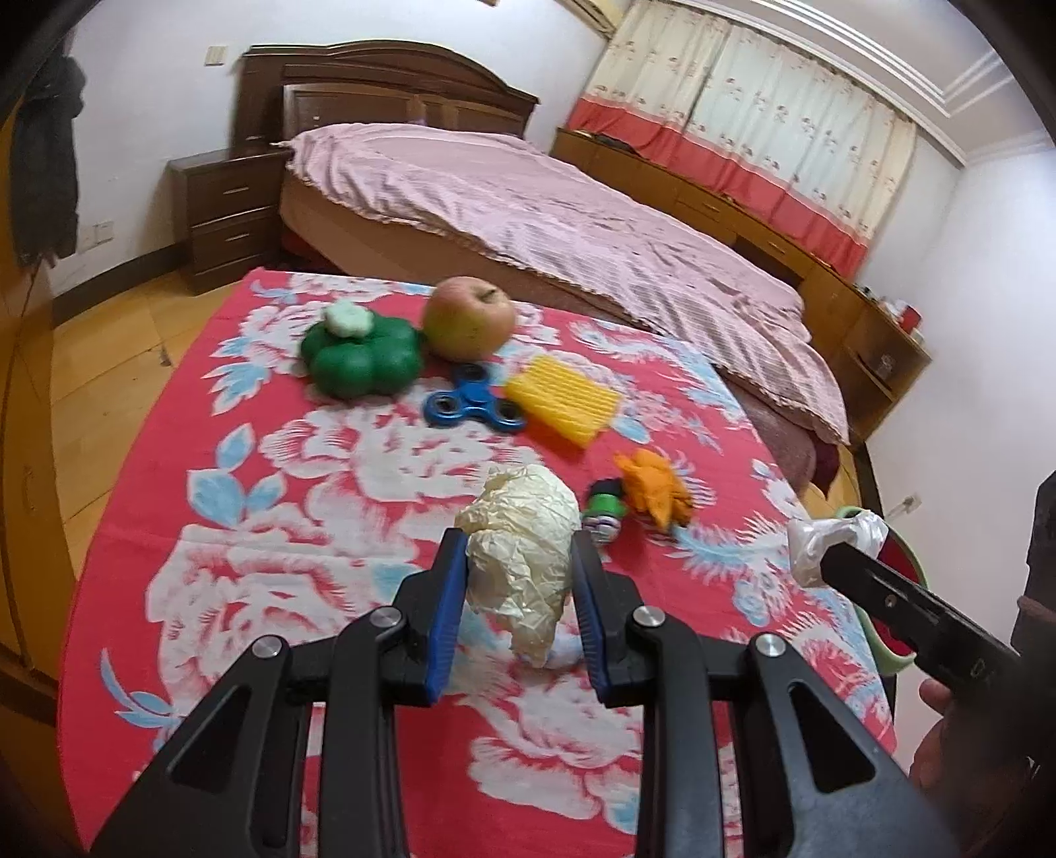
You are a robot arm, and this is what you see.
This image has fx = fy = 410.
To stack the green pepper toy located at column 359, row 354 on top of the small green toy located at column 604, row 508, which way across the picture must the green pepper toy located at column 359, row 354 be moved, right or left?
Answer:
Right
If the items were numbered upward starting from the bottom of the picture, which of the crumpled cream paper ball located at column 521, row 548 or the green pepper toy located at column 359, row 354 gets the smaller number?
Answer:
The crumpled cream paper ball
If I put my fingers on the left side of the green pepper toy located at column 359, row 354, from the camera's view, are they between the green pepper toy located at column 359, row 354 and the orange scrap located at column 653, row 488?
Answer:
No
